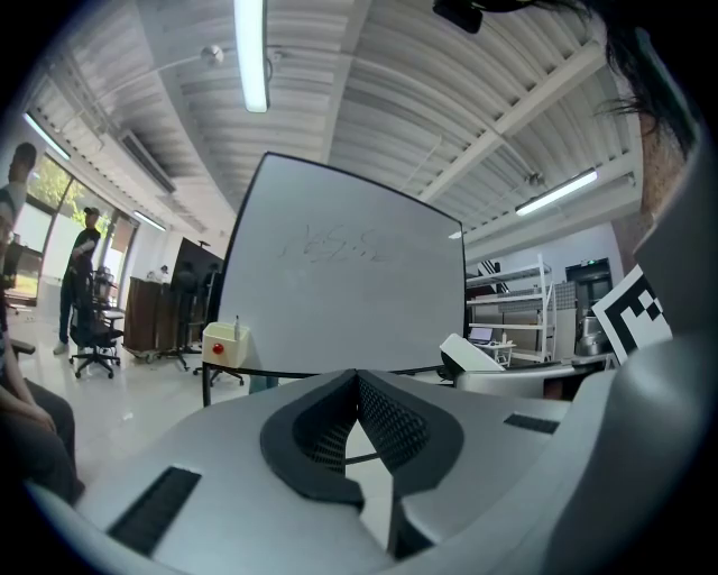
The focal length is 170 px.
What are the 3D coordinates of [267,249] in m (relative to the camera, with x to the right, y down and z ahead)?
(-0.321, -0.125, 0.563)

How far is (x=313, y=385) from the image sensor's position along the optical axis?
0.271ft

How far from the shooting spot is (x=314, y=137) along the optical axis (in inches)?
61.48

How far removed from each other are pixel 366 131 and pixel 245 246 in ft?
6.167

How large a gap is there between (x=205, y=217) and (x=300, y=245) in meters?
4.401

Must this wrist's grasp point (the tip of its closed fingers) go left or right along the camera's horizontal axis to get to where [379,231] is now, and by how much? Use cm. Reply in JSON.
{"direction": "right", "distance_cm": 9.8}

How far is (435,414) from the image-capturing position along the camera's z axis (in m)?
0.053

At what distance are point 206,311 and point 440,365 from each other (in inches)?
41.42

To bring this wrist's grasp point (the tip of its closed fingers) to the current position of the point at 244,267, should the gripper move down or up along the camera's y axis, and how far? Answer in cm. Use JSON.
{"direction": "up", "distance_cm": 11.1}

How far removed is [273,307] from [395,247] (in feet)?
1.902

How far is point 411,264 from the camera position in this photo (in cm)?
79.6

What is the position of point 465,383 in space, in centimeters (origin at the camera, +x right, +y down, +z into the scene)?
(9.1, 8.3, 11.5)

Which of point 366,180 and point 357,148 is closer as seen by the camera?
point 366,180

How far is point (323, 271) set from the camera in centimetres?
63.1

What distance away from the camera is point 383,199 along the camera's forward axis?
792 mm

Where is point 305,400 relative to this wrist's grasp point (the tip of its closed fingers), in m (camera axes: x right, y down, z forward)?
(-0.032, 0.000, -0.042)

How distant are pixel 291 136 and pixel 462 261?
220.6 centimetres

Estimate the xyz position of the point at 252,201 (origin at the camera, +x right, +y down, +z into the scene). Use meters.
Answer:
(-0.403, -0.322, 0.560)

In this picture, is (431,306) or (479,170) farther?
(479,170)

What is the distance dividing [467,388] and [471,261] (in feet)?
15.700

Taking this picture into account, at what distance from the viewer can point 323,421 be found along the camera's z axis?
69 millimetres

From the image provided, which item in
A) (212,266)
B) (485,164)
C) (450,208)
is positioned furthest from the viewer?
(450,208)

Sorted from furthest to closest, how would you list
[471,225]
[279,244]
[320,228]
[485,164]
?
1. [471,225]
2. [485,164]
3. [320,228]
4. [279,244]

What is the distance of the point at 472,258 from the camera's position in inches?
148.04

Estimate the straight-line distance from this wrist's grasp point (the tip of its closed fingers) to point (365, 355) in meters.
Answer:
0.582

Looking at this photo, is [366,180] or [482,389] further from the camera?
[366,180]

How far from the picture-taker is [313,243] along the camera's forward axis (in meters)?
0.631
